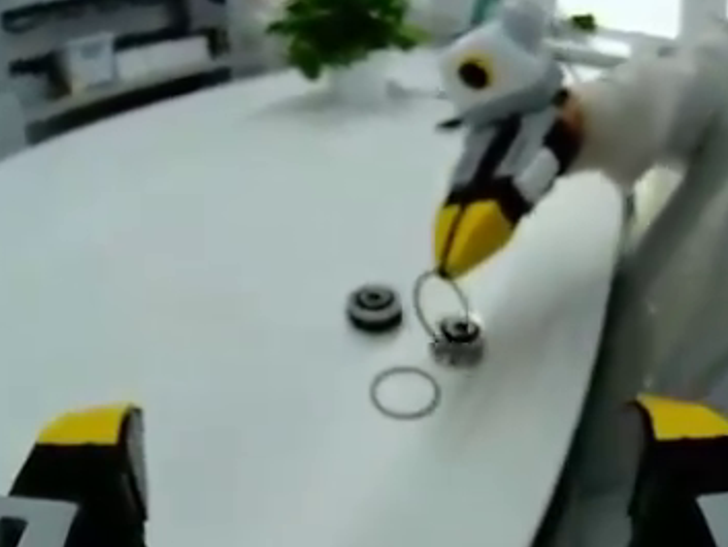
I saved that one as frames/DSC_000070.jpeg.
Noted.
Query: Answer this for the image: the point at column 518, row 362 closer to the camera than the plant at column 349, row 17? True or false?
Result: True
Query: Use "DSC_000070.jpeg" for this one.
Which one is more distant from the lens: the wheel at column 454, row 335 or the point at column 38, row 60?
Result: The point at column 38, row 60
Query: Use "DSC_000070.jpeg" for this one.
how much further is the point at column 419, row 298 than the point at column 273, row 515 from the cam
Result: 150mm
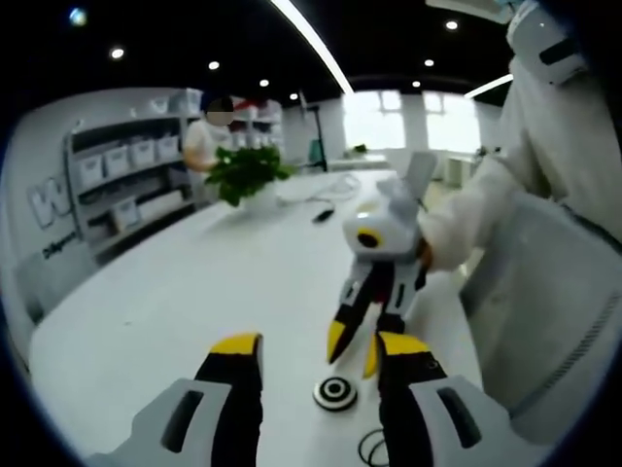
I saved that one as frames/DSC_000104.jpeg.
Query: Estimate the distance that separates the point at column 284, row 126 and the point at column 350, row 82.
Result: 2049mm
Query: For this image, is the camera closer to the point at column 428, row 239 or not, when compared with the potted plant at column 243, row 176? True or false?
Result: True
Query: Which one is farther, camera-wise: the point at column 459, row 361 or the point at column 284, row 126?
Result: The point at column 284, row 126
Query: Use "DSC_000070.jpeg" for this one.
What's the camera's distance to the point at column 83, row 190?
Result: 577mm
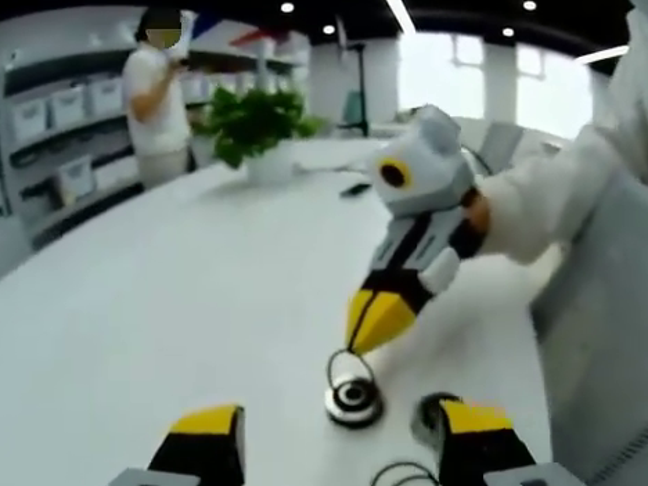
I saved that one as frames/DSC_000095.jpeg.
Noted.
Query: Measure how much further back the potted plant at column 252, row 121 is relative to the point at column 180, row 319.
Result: 403mm
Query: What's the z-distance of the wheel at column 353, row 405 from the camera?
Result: 181mm
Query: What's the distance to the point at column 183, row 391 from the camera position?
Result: 215mm
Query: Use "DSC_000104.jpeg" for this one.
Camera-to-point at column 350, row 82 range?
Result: 3797mm
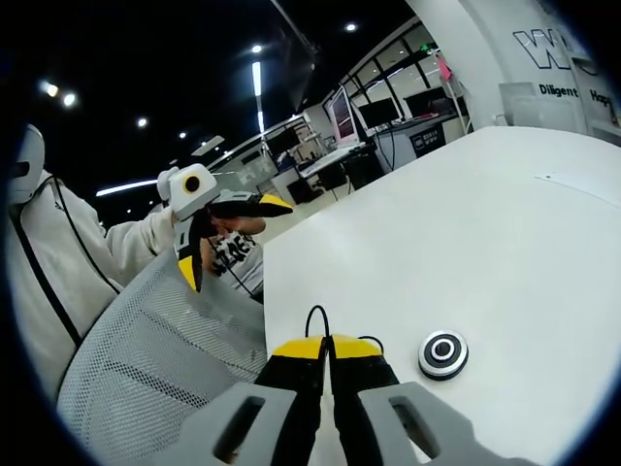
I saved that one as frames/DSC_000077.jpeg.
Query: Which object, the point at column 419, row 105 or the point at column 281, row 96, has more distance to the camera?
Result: The point at column 281, row 96
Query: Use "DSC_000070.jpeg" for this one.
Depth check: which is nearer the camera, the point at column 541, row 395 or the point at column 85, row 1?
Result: The point at column 541, row 395
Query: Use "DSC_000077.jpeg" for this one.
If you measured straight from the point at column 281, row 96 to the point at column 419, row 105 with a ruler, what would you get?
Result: 3057mm
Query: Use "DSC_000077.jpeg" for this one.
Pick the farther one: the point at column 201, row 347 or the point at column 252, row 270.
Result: The point at column 252, row 270
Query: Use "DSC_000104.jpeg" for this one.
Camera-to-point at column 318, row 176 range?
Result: 1701mm
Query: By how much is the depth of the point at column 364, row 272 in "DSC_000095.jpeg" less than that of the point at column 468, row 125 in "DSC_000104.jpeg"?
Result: 3091mm
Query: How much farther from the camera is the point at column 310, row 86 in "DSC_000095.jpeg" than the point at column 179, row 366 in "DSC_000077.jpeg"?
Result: 4548mm
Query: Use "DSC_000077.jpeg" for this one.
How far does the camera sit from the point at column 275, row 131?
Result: 4865mm
